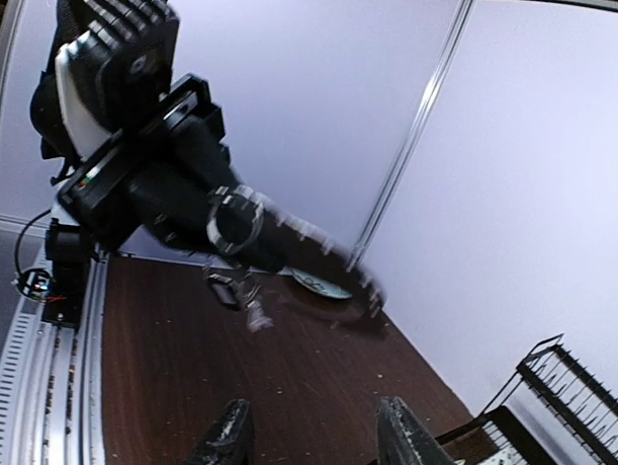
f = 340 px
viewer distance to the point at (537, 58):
607 mm.
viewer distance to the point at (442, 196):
827 mm.
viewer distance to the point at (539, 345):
540 mm.
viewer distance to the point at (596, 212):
490 mm.
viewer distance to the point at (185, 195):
142 mm.
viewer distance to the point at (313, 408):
522 mm.
